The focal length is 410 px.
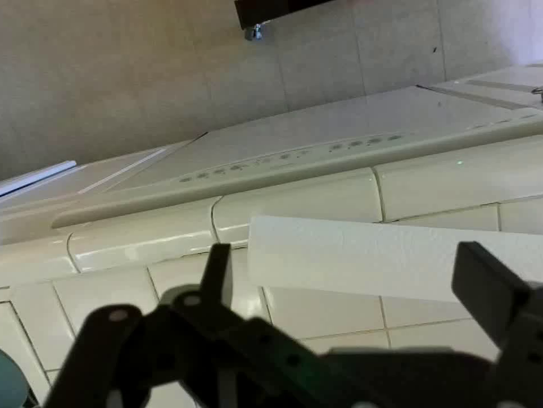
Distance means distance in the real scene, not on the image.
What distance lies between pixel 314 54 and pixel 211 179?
893 millimetres

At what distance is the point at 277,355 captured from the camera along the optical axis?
0.086 m

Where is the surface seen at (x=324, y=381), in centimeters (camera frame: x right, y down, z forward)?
(1.0, 3.3, 7.6)

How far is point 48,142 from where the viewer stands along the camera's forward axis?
138.8 centimetres

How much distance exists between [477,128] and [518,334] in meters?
0.330

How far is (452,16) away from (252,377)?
4.256ft

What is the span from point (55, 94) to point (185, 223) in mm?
1174

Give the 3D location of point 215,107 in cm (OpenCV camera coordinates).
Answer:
(-17.3, -29.8, 128.9)

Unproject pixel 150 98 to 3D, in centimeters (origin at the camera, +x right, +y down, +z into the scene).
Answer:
(-37.9, -33.1, 130.1)

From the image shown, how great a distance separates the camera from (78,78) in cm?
130.5

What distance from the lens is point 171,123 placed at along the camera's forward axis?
131.9 cm

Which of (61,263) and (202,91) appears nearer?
(61,263)

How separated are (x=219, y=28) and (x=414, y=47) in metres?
0.561

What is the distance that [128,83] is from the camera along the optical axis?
1293 millimetres

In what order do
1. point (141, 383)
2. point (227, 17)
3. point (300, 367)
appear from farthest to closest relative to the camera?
1. point (227, 17)
2. point (141, 383)
3. point (300, 367)

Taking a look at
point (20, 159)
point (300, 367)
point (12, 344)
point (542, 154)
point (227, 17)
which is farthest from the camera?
point (20, 159)

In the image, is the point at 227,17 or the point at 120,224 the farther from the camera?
the point at 227,17

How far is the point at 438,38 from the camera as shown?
1.167 metres

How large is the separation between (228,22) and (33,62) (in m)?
0.636

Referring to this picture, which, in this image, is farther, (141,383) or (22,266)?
(22,266)

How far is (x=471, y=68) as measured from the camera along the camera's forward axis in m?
1.181

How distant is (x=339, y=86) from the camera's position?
4.041ft

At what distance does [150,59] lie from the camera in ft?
4.140
